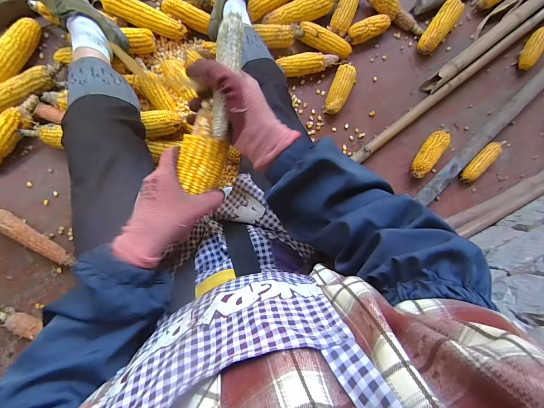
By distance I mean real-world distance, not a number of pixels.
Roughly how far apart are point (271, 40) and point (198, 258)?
0.650 metres

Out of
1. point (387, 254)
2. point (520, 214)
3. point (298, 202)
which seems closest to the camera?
point (387, 254)

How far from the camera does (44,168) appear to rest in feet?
2.288

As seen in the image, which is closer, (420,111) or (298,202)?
(298,202)

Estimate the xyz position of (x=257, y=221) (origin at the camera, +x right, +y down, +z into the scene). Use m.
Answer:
(-0.020, 0.025, 0.408)

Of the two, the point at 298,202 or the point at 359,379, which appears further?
the point at 298,202

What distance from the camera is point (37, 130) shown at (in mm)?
667

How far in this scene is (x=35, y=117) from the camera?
0.680 meters

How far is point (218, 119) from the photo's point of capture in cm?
31.8

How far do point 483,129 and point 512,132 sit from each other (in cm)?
15.9

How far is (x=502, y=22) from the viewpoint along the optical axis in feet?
2.919

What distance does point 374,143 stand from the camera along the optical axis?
82.1 centimetres

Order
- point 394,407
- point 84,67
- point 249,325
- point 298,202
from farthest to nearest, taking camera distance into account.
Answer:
1. point 84,67
2. point 298,202
3. point 249,325
4. point 394,407

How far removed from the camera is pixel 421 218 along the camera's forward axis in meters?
0.273

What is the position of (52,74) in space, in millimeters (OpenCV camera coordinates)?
(-522, -308, 682)

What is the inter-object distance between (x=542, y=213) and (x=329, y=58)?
70.0cm

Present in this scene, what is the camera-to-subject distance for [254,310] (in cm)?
21.4

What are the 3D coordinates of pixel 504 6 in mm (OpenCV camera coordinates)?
(731, -621, 900)

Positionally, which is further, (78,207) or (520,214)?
(520,214)

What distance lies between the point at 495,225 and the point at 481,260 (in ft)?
2.331

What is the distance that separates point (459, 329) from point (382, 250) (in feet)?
0.303

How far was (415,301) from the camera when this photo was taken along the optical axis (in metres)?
0.216

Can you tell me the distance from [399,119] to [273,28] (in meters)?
0.440
